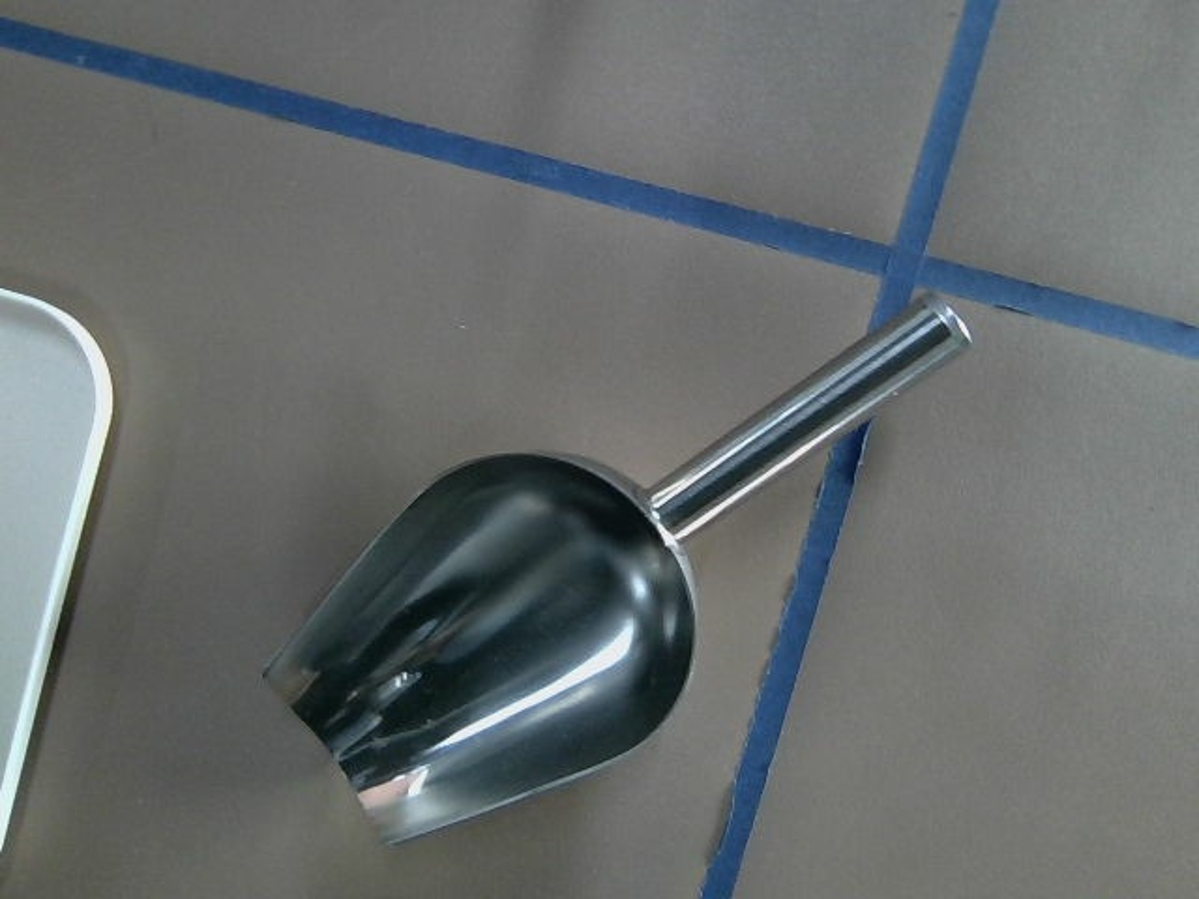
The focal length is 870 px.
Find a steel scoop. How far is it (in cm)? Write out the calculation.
Position in the image: (506, 658)
Opposite edges: (337, 761), (947, 307)
Size in pixels = √((947 - 337)² + (761 - 307)²) = 760 px
Physical size ≈ 23.6 cm
Depth = focal length × physical size / size in pixels = 870 × 23.6 / 760 = 27.0 cm
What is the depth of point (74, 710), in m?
0.307
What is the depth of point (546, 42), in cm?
28.6
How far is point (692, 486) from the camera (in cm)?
23.9
